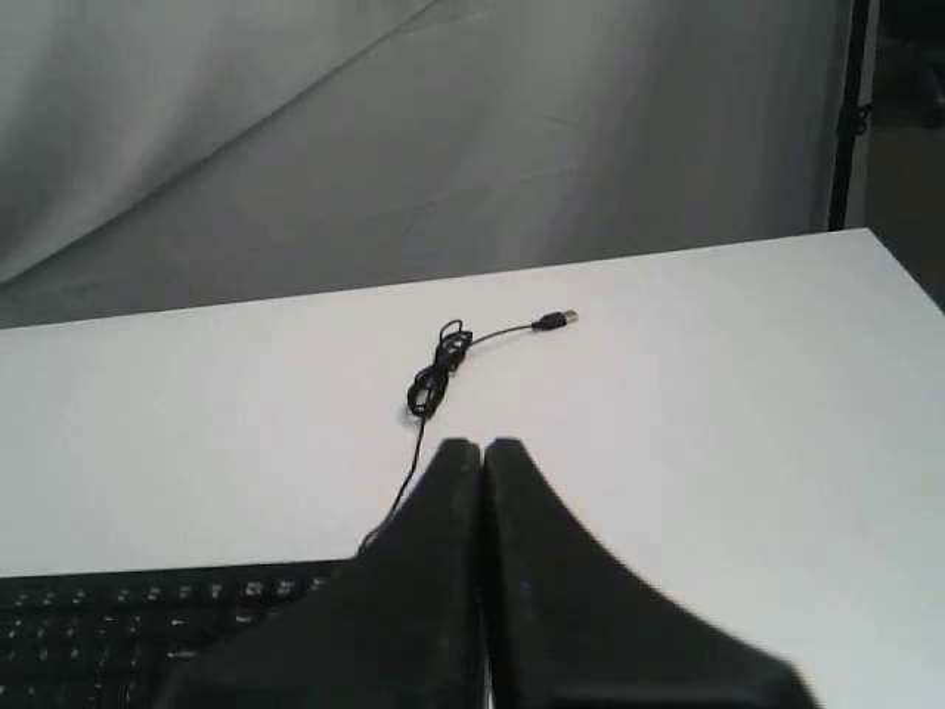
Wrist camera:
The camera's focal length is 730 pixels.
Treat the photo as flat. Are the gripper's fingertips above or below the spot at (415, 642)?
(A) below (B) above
(B)

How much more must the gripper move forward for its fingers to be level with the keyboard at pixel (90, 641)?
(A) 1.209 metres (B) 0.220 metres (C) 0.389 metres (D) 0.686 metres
(B)

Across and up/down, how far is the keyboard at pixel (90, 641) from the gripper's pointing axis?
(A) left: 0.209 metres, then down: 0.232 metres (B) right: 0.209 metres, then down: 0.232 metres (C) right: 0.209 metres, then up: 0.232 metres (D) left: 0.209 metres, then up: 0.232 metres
(A)

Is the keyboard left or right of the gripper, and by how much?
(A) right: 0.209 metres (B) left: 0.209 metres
(B)

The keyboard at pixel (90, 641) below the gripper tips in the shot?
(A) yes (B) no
(A)

